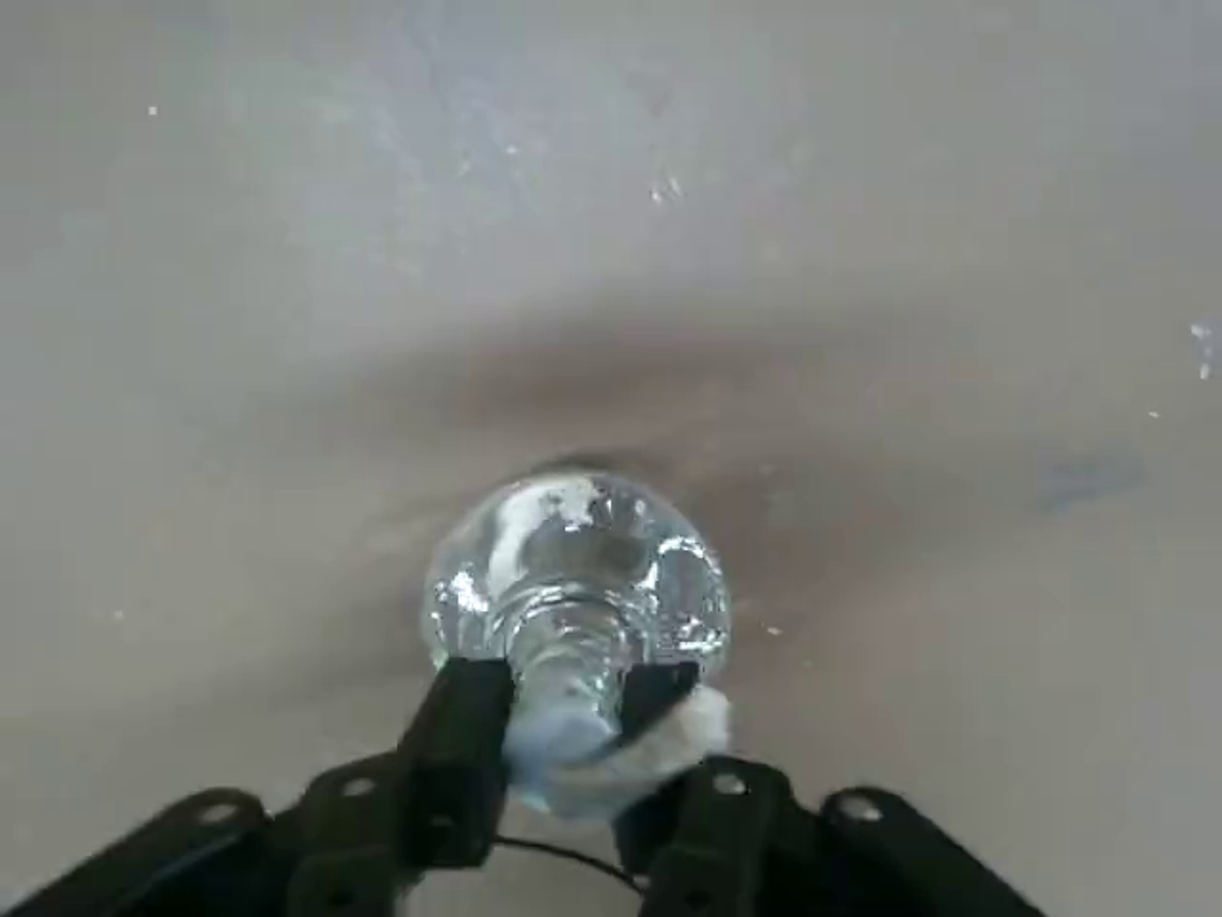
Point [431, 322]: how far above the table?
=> Roughly 0.000 m.
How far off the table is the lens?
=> Roughly 0.217 m.
